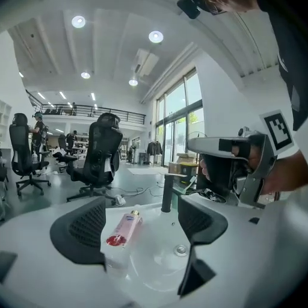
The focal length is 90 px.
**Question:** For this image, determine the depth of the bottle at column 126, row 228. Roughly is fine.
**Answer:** 22 cm

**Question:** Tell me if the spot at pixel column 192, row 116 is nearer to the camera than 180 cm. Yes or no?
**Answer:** no

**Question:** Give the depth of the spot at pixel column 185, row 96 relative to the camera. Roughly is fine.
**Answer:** 387 cm

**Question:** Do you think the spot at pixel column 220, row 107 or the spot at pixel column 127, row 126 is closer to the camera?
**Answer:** the spot at pixel column 220, row 107

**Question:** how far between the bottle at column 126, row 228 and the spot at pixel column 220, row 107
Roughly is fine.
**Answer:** 329 cm

